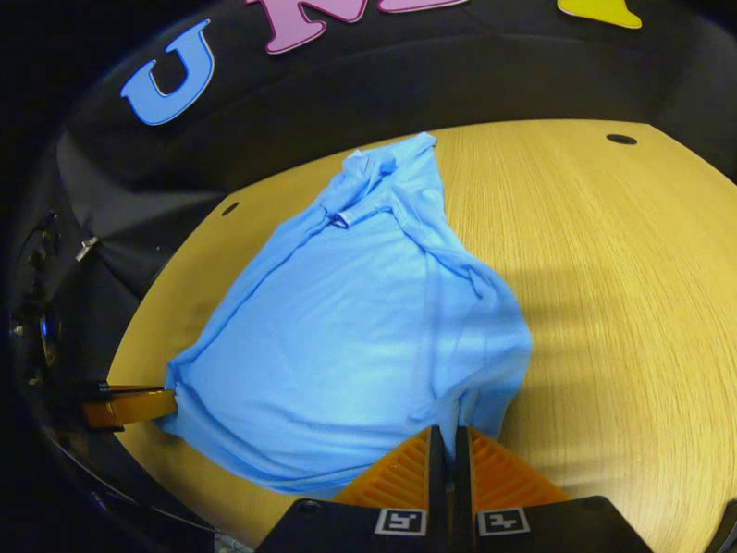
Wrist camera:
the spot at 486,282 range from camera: 20.4 cm
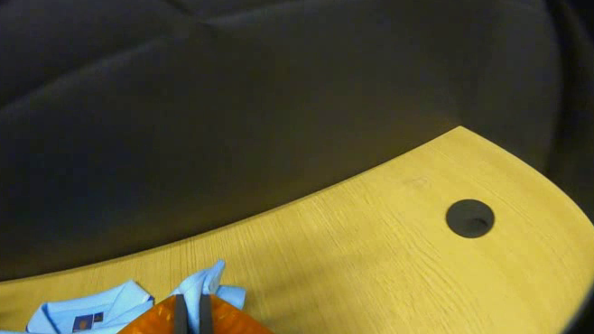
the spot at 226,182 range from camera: 25.6 cm
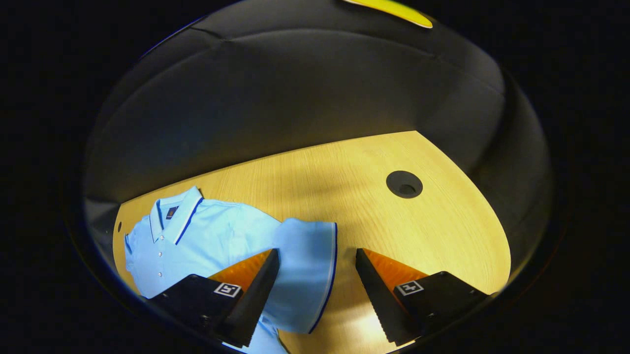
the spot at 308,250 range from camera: 14.0 cm
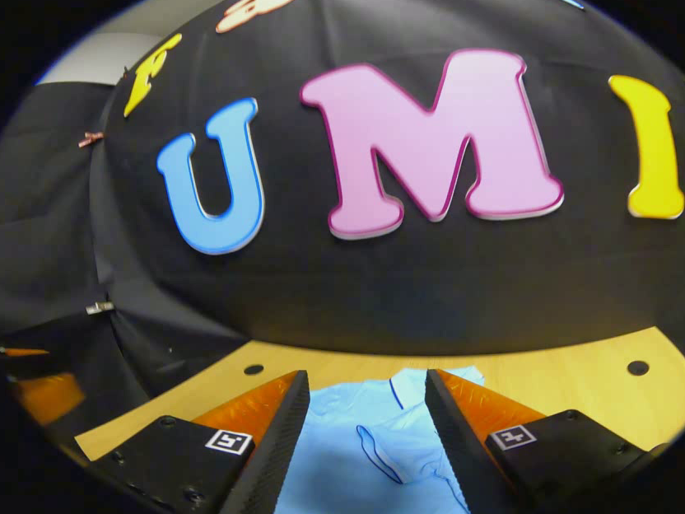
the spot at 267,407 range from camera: 10.0 cm
